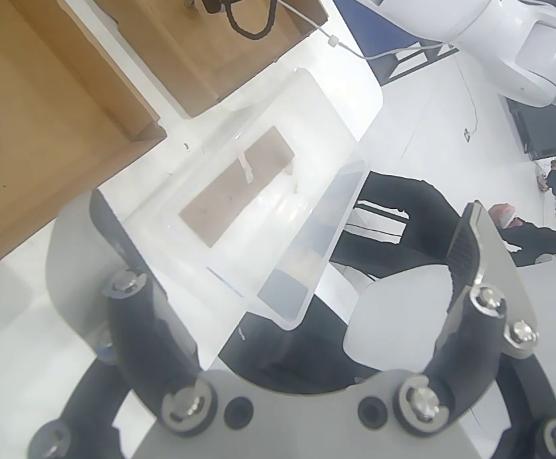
Let me know the depth of the surface at (429, 138).
1) 242.6 centimeters 2) 141.9 centimeters 3) 414.8 centimeters 4) 709.2 centimeters
Answer: 1
How far into the scene is the surface at (38, 249), counting from the camera?
1) 52.1 centimeters 2) 32.0 centimeters
Answer: 2
For this image, determine the depth of the surface at (425, 89).
1) 122.8 centimeters 2) 250.8 centimeters
Answer: 2
Is it more than 500 centimeters from the camera to the surface at (415, 57)?
1) No 2) Yes
Answer: 1
How far apart are the surface at (415, 57) and the surface at (29, 41) in real space, point to point?
1) 141.7 centimeters 2) 750.9 centimeters 3) 247.1 centimeters 4) 430.8 centimeters
Answer: 3
What's the 3D distance the surface at (425, 89) to the surface at (266, 4)?
1) 119.3 centimeters 2) 250.8 centimeters
Answer: 2
I'd like the distance from the camera to the surface at (333, 214).
1) 24.9 centimeters 2) 50.3 centimeters
Answer: 2
